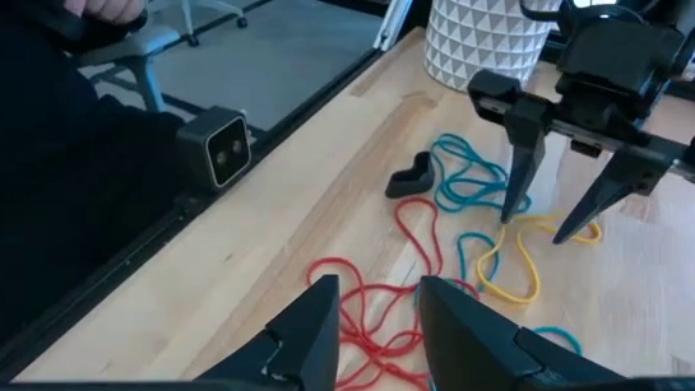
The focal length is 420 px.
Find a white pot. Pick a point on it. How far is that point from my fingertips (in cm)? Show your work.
Where the fingertips would meet: pixel (390, 297), depth ~ 10.9 cm
White pot: pixel (481, 33), depth ~ 41.7 cm
Forward = object depth - fingertip depth = 41.7 - 10.9 = 30.8 cm
Right of the fingertips ~ 12.2 cm
Down from the fingertips ~ -21.3 cm
Total distance = sqrt(forward**2 + right**2 + down**2) = sqrt(30.8**2 + 12.2**2 + (-21.3)**2) = 39.4 cm
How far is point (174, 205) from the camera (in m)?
0.30
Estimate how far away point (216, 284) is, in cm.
25.9
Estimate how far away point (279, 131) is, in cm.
38.1
